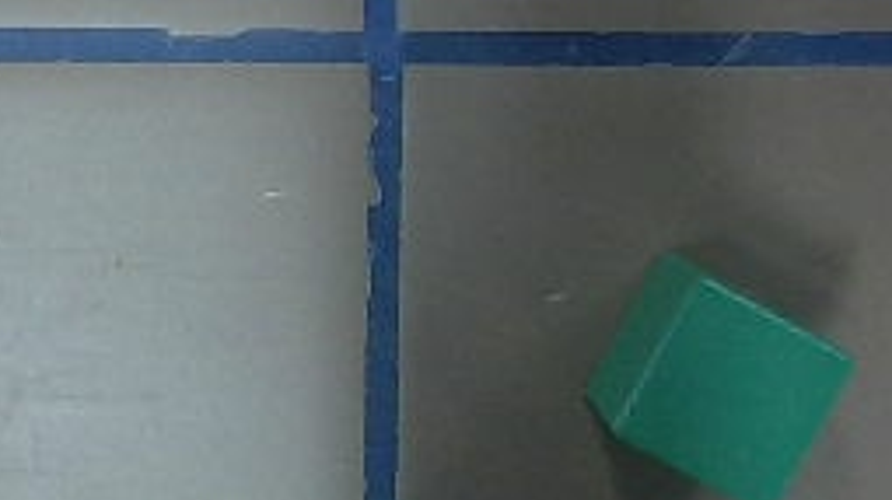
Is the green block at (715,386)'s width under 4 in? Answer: yes
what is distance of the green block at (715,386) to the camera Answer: 16.9 in
